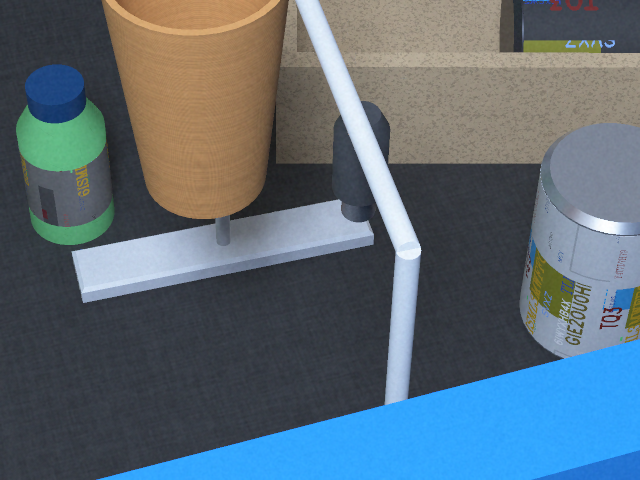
**What distance is there between the bottle at [64, 158] and the point at [50, 238] in meters? Answer in a sentence.**
Between the bottle at [64, 158] and the point at [50, 238], the distance is 0.067 m.

**does the point at [175, 64] sit closer to the lens than the point at [163, 332] does
Return a boolean.**
True

**Range to the point at [450, 8] in meters? Answer in a sentence.**
The depth of the point at [450, 8] is 1.069 m.

**Range to the bottle at [64, 158] in meters? Answer in a sentence.**
The distance between the camera and the bottle at [64, 158] comes out to 0.892 m.

**What is the depth value of the point at [315, 469] in meters? Answer in a sentence.**
The camera sees the point at [315, 469] at a depth of 0.267 m.

